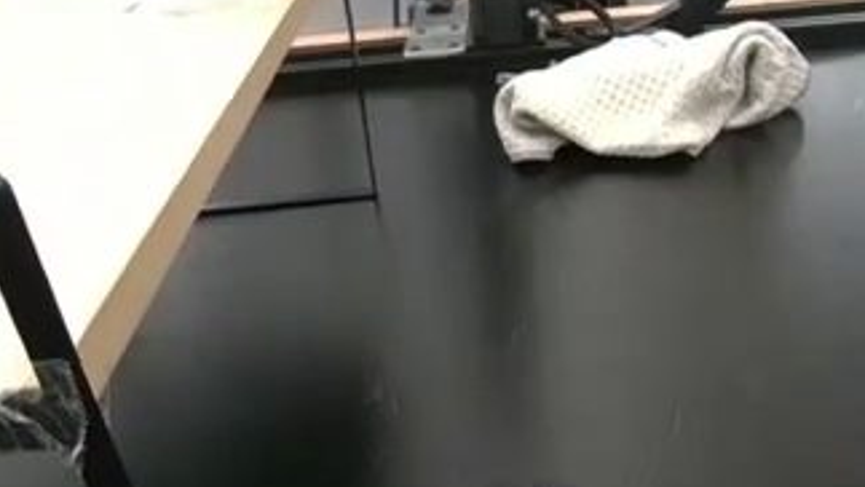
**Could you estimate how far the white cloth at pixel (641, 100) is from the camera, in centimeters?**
Approximately 53.1 centimeters

